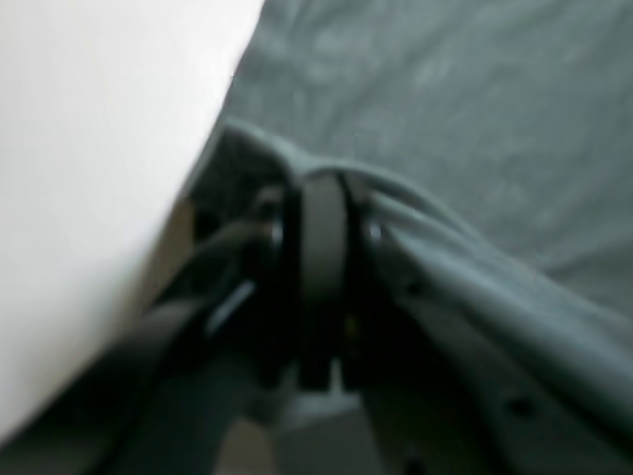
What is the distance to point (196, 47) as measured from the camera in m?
0.267

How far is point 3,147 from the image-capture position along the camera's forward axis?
0.777 ft

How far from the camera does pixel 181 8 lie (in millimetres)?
269

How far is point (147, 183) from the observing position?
24.8 cm
